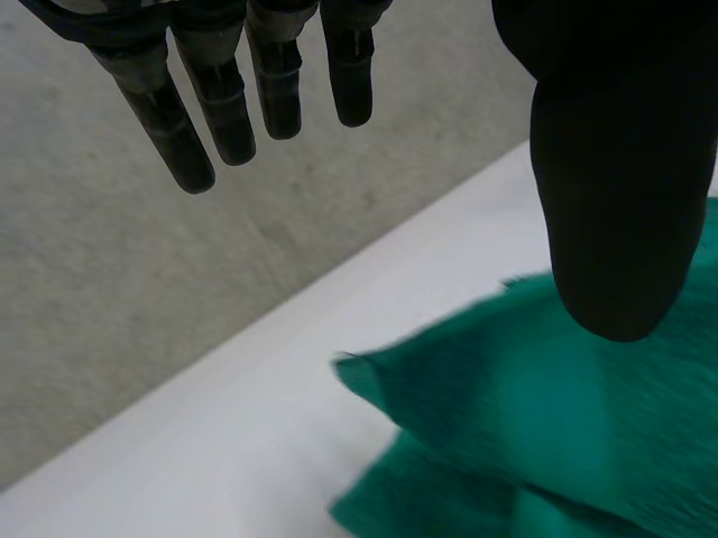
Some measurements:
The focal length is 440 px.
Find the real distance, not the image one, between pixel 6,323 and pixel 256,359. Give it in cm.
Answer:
32.2 centimetres
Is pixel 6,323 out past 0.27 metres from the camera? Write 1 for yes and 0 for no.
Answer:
1
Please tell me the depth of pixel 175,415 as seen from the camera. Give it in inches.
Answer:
20.0 inches
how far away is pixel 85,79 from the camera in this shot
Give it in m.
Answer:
0.577 metres
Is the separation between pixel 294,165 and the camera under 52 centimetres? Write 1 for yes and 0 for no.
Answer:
0
